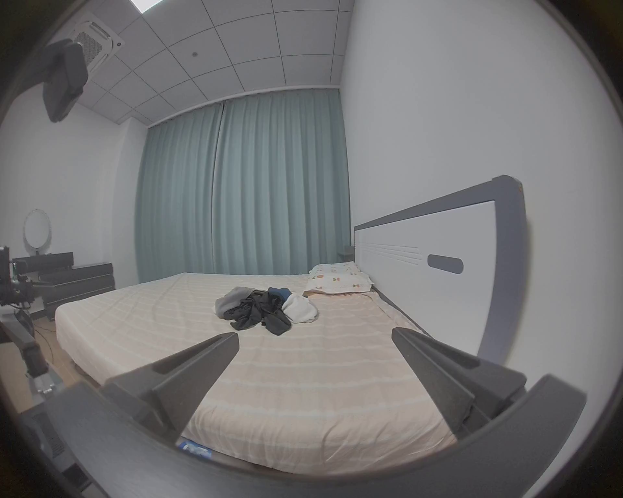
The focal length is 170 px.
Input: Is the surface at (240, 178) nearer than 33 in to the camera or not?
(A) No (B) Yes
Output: A
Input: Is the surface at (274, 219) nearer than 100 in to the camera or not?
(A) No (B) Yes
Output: B
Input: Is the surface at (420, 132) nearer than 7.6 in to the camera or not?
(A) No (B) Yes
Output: A
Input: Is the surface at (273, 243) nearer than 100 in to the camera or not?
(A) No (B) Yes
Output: B
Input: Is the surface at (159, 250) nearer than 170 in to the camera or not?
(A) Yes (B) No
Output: A
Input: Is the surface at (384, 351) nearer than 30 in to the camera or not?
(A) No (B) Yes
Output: B
